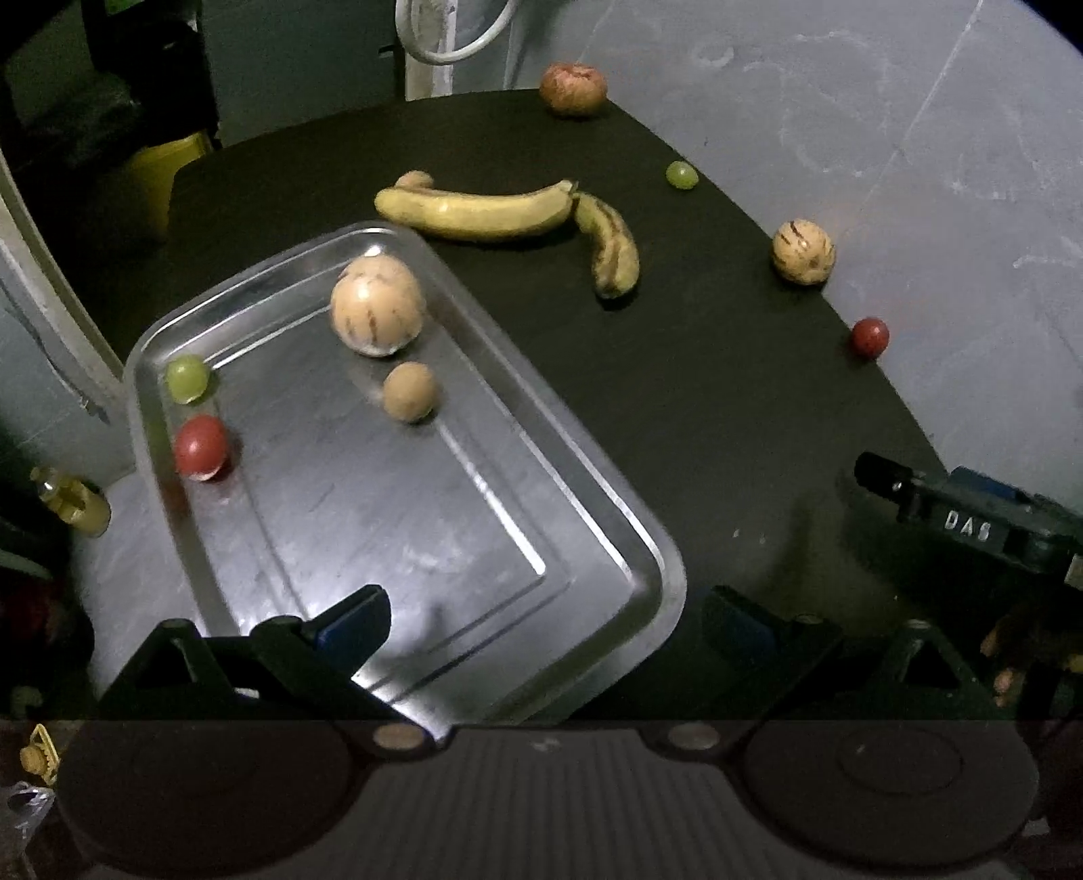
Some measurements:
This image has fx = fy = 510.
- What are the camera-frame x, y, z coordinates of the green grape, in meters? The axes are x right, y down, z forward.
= -0.196, -0.049, 0.220
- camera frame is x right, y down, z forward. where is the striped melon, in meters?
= -0.084, -0.079, 0.228
